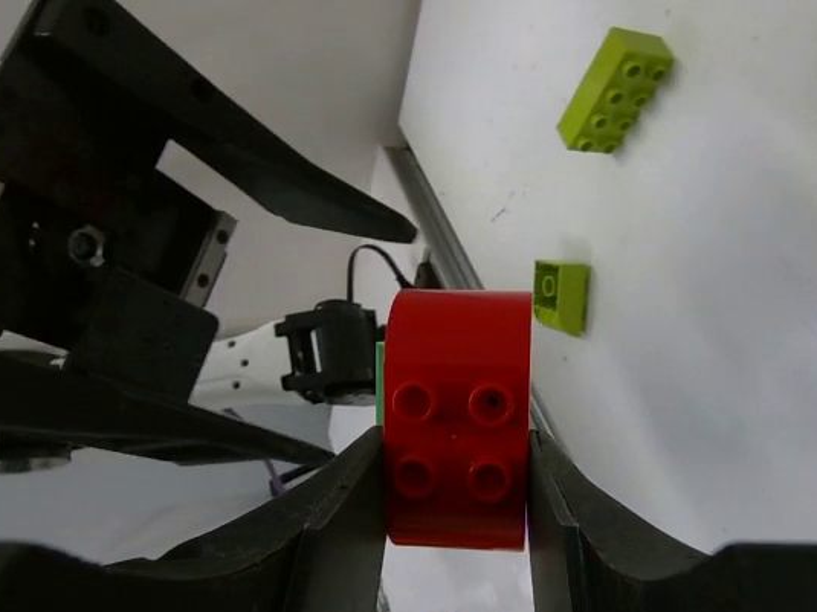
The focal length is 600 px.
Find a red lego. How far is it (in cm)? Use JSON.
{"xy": [457, 350], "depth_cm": 12.7}
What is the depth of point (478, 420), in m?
0.12
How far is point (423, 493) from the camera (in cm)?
12.7
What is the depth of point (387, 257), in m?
0.68
